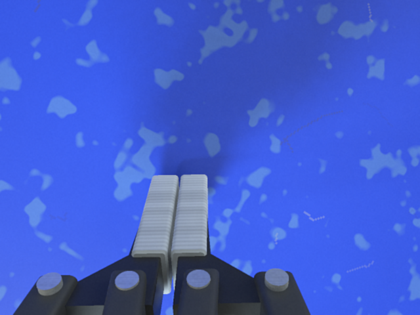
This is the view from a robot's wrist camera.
Query: How far away from the viewer does the spot at pixel x=332, y=81 sit?
[a] 25.8 cm [b] 103.2 cm [c] 12.9 cm [d] 51.6 cm
Result: [c]
Query: Is the spot at pixel x=179, y=1 less than 8.5 cm out from the lens?
[a] Yes [b] No
Result: [b]
Query: Tell me if the spot at pixel x=50, y=83 is nearer to the camera than 4 cm.
[a] No [b] Yes
Result: [a]
Query: depth of the spot at pixel x=297, y=60
[a] 18.2 cm [b] 12.7 cm
Result: [b]
Query: Checking: how far is the spot at pixel x=203, y=97 from my camera right now?
[a] 12.0 cm [b] 6.8 cm [c] 21.1 cm [d] 3.9 cm
Result: [a]
